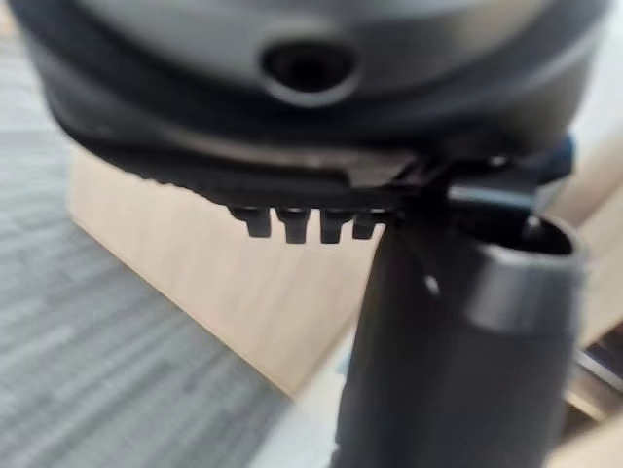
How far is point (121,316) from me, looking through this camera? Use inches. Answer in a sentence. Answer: Point (121,316) appears at a camera distance of 28.2 in.
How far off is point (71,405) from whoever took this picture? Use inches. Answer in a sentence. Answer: Point (71,405) appears at a camera distance of 21.7 in.
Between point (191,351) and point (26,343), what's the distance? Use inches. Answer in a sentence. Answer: Going straight from point (191,351) to point (26,343) covers 12.6 in.
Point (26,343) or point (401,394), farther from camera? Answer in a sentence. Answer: Measured from the camera, the farther of point (26,343) and point (401,394) is point (26,343).
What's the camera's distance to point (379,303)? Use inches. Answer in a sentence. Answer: Relative to the camera, point (379,303) sits at a depth of 2.5 in.
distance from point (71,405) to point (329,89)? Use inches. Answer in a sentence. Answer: Measured in 3D, the distance from point (71,405) to point (329,89) is 30.5 in.
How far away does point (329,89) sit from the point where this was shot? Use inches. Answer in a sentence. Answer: The depth at point (329,89) is 1.7 in.
